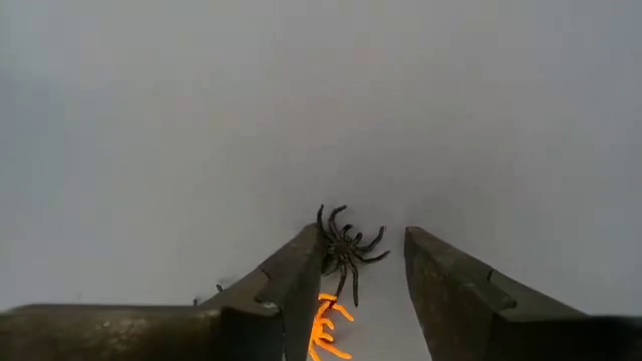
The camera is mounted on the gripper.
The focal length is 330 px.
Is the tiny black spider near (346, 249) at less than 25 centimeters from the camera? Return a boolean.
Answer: True
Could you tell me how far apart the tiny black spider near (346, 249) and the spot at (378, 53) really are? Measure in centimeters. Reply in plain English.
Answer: Straight-line distance, the tiny black spider near (346, 249) to the spot at (378, 53): 6.8 centimeters.
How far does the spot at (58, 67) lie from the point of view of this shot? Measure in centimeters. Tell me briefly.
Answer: The spot at (58, 67) sits 12.5 centimeters from the camera.
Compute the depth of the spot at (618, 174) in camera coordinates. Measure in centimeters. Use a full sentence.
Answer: The z-distance from the camera to the spot at (618, 174) is 10.1 centimeters.
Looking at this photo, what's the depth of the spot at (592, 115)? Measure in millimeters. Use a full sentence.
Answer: In camera coordinates, the spot at (592, 115) has a depth of 101 millimeters.
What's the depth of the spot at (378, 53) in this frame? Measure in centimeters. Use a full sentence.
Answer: The range from the camera to the spot at (378, 53) is 10.8 centimeters.
